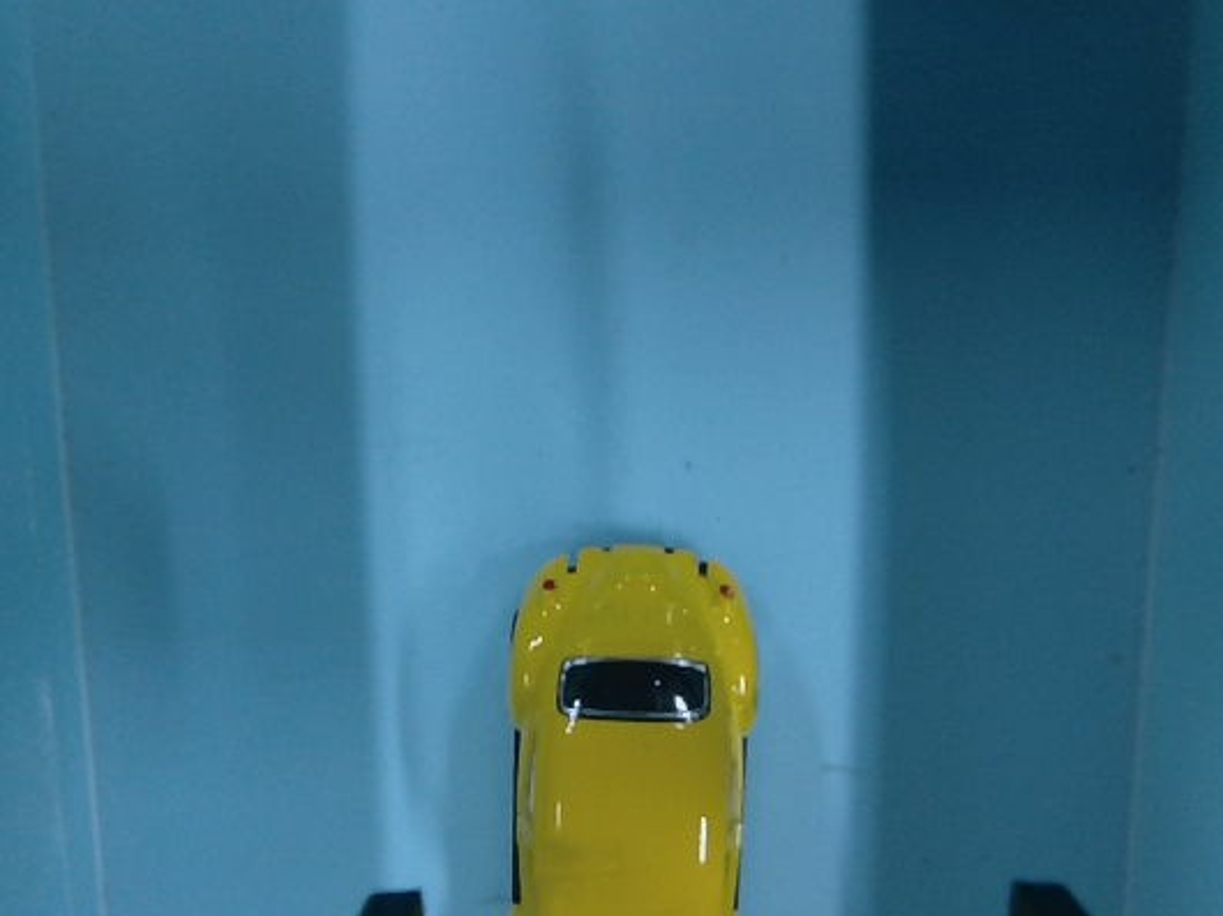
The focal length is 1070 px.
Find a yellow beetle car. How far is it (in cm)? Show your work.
Position in the image: (631, 637)
Endpoints: (514, 807), (741, 812)
Span in pixels = sqrt((741 - 514)^2 + (812 - 807)^2) = 227 px
Real span ≈ 4.2 cm
Depth = focal length * real span / span in pixels = 1070 * 4.2 / 227 = 19.8 cm
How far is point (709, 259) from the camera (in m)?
0.22
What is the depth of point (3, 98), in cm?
21.2
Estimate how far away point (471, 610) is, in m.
0.23
